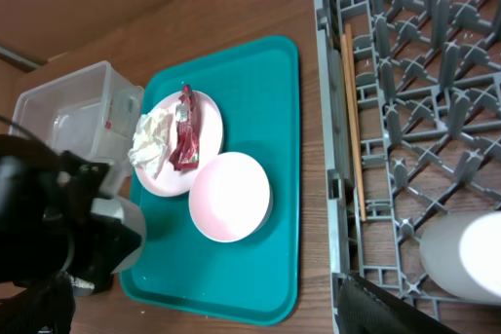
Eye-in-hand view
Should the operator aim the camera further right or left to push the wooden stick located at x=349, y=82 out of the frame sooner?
left
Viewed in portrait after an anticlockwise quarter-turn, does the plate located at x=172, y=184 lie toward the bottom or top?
bottom
